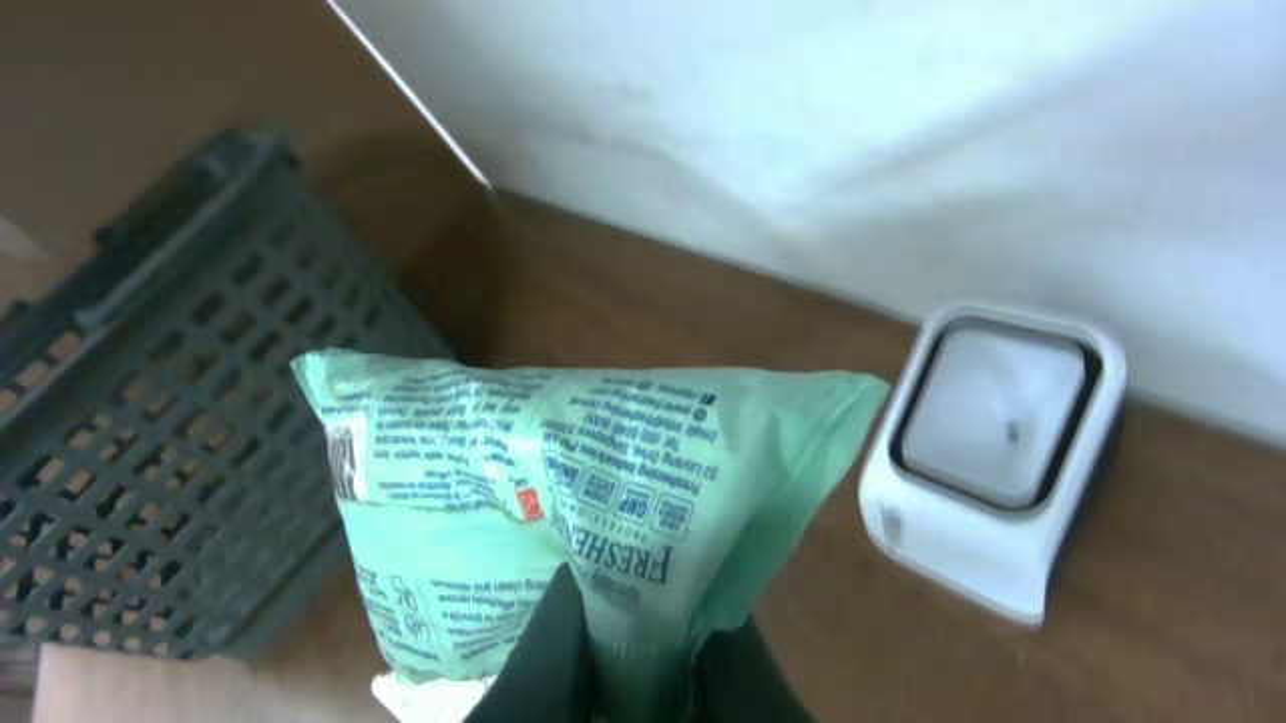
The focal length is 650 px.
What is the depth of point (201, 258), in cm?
42.1
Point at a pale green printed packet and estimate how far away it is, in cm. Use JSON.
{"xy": [573, 511], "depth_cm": 8.3}
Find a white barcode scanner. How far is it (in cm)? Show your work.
Location: (989, 462)
Edges: (938, 581), (1041, 312)
Size in pixels = √((1041 − 938)² + (581 − 312)²) = 288 px
Physical size ≈ 14.0 cm
Depth = focal length × physical size ÷ size in pixels = 650 × 14.0 ÷ 288 = 31.6 cm
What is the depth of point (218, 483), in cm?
48.7
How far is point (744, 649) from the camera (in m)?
0.07
